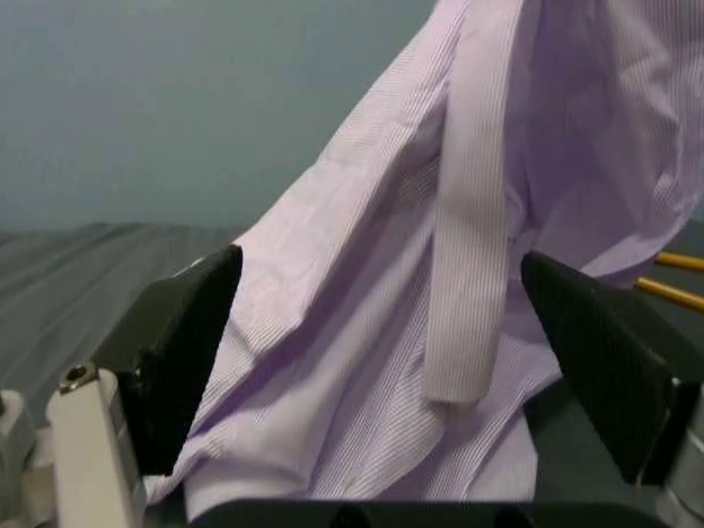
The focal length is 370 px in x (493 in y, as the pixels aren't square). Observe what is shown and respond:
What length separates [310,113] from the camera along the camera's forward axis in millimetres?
686

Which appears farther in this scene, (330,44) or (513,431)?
(330,44)

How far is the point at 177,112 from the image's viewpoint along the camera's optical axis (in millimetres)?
695

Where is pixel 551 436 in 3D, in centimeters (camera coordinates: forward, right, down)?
(29.1, 15.9, 10.3)

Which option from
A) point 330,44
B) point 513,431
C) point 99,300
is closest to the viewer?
point 513,431

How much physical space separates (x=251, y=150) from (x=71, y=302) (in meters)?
0.359

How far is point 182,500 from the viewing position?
0.262 metres

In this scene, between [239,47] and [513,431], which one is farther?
[239,47]

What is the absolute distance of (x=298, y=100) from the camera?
680 mm

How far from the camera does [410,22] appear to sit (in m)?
0.628

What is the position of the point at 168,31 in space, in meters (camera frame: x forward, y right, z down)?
(0.648, -0.327, -0.312)

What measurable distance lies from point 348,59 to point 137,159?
0.445 m

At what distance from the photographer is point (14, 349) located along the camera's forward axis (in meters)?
0.391

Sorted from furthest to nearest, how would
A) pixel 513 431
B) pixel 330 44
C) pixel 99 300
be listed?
pixel 330 44
pixel 99 300
pixel 513 431

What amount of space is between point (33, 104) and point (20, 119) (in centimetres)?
3.9

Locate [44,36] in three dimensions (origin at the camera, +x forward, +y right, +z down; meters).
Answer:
(0.657, -0.557, -0.309)

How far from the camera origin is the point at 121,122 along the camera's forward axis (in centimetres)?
70.5

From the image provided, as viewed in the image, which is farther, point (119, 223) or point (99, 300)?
point (119, 223)

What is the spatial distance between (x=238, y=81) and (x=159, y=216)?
27.8 cm

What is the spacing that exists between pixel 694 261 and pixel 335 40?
580 mm

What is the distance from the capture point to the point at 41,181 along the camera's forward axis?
749 mm

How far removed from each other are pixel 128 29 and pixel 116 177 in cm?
21.9

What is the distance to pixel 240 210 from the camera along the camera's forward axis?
75.5cm
